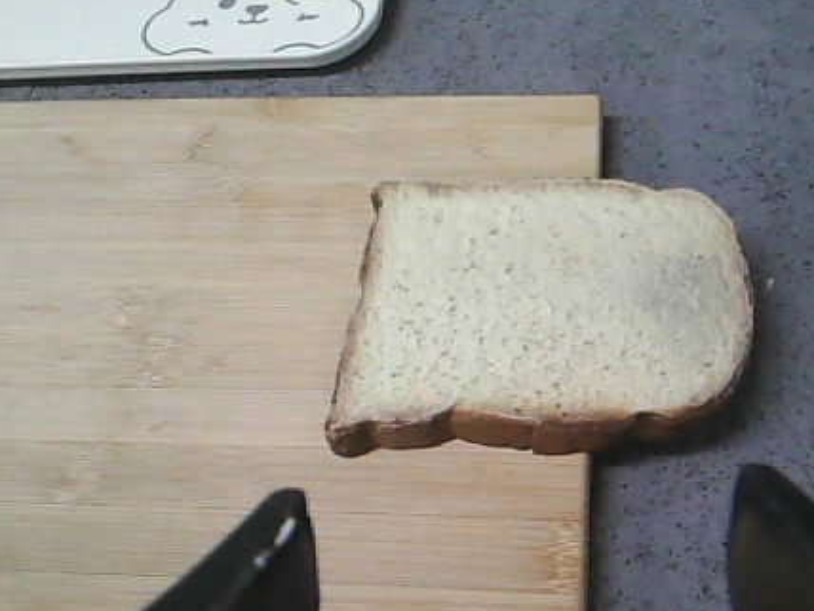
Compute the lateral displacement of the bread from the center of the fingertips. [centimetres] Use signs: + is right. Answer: +1.0
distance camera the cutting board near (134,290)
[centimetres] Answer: 36.2
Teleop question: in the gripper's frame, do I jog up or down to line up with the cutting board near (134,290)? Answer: down
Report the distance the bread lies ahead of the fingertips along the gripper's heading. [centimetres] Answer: 19.8
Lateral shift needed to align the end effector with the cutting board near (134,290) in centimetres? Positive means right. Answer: -15.0
